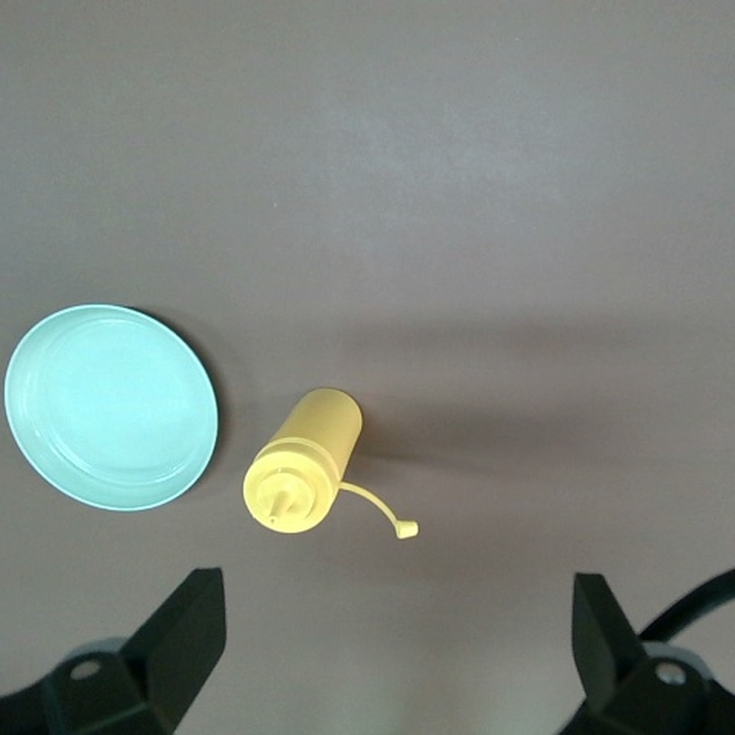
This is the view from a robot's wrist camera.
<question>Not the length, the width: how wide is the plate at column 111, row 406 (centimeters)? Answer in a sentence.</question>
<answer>In reality, the plate at column 111, row 406 is 20.0 cm wide.</answer>
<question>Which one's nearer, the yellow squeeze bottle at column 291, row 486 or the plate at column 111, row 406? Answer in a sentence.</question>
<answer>Between the yellow squeeze bottle at column 291, row 486 and the plate at column 111, row 406, the one that comes first in depth is the yellow squeeze bottle.</answer>
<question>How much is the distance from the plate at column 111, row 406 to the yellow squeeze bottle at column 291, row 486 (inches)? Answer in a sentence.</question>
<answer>In the real scene, the plate at column 111, row 406 and the yellow squeeze bottle at column 291, row 486 are separated by 10.9 in, point to point.</answer>
